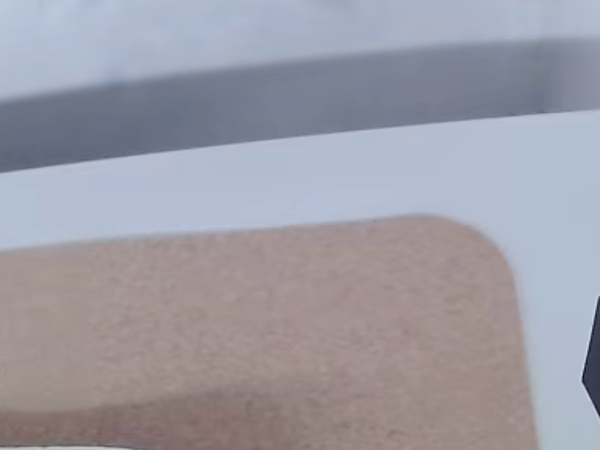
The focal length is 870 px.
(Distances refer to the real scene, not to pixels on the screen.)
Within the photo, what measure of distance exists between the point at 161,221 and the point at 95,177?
49 mm

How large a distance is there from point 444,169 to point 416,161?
0.048ft

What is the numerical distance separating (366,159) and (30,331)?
0.598 feet

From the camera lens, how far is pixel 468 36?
741 mm

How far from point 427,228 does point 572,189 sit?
77 mm

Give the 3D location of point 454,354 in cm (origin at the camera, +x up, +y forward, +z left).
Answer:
(-5.5, 36.0, -6.5)

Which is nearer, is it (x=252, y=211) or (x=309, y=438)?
(x=309, y=438)

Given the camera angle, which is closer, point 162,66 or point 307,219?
point 307,219

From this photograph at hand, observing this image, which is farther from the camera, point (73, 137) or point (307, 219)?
point (73, 137)

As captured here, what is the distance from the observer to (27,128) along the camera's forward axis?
819mm

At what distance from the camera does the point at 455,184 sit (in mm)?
413

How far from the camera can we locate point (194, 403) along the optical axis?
359 millimetres

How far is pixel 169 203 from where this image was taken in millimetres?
423

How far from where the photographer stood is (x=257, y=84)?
785mm

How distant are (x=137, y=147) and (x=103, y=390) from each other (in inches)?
19.96

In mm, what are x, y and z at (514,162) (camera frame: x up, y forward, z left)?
(31, 417, -105)

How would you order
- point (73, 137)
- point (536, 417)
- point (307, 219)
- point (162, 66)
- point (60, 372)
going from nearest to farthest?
point (536, 417)
point (60, 372)
point (307, 219)
point (162, 66)
point (73, 137)

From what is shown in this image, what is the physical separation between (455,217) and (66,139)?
21.02 inches

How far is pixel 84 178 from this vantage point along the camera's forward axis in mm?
438

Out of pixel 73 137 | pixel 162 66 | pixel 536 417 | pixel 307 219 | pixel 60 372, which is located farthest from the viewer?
pixel 73 137

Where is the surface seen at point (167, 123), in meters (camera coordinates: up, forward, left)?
(0.097, 0.822, 0.126)

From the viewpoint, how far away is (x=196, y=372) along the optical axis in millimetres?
367

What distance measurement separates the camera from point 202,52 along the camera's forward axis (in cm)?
75.3
